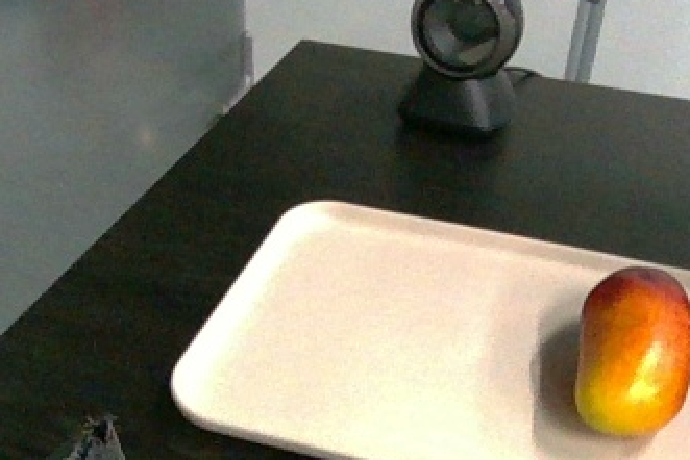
(1) Could the gripper sweep through the whole right half of the photo and hit the dark red mango?
a. yes
b. no
Solution: a. yes
(2) Suppose I mirror this picture across its horizontal axis. Would the dark red mango then appear on the right or left?
a. left
b. right
Solution: b. right
